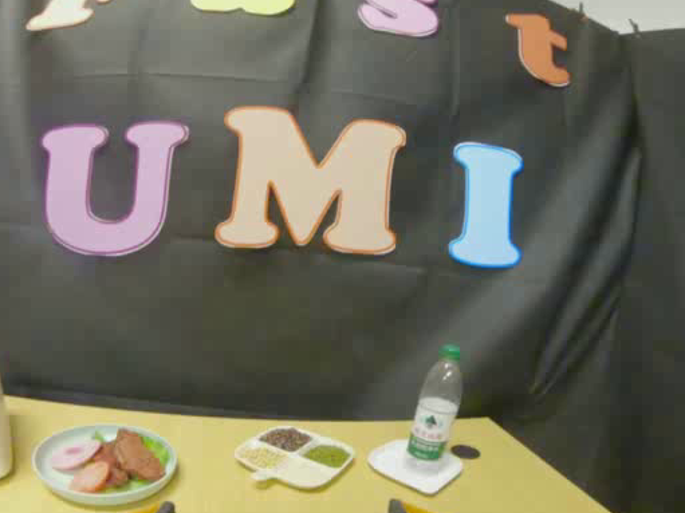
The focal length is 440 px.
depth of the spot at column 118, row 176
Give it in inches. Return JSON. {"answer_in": 30.2}
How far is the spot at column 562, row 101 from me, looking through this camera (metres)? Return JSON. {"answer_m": 0.966}
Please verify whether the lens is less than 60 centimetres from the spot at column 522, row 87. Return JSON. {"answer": false}
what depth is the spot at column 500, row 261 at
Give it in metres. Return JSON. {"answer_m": 0.926}
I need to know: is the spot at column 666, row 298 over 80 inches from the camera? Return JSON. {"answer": false}
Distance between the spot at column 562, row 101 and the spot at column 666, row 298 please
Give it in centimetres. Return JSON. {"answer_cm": 60.7}
